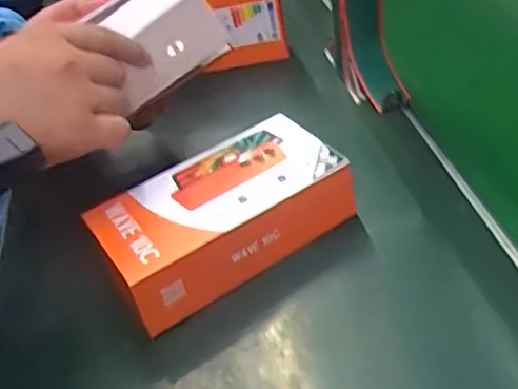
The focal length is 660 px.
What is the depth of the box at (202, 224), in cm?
52.5
